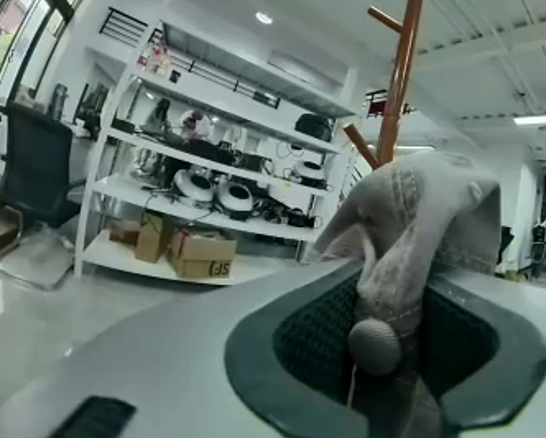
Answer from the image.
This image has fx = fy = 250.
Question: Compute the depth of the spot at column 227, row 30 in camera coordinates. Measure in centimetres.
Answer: approx. 472.9 centimetres

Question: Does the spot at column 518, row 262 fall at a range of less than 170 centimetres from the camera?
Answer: no

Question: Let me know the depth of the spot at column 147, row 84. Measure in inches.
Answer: approx. 68.7 inches

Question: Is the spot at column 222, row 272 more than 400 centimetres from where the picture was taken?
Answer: no

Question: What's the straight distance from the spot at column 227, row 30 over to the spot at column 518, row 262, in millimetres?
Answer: approx. 8154 millimetres

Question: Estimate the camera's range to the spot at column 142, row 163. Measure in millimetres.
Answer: approx. 5888 millimetres

